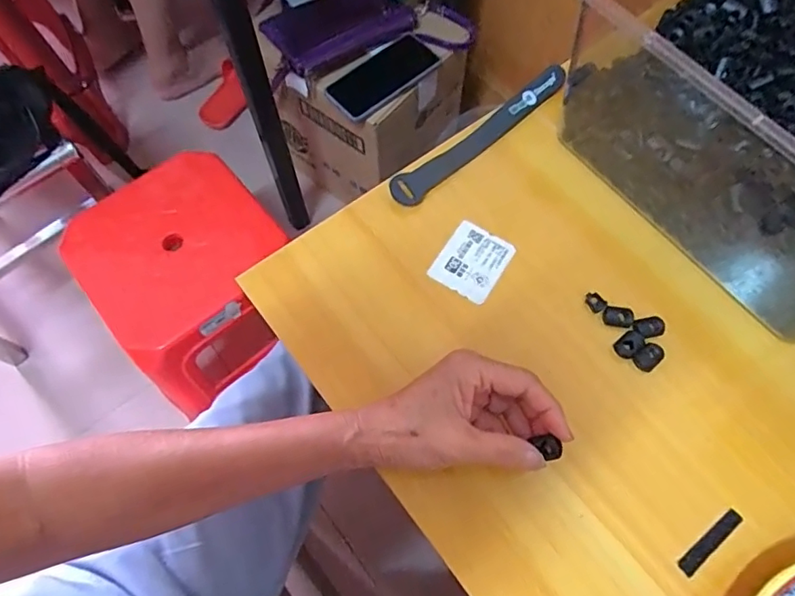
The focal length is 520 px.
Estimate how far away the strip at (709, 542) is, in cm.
33.3
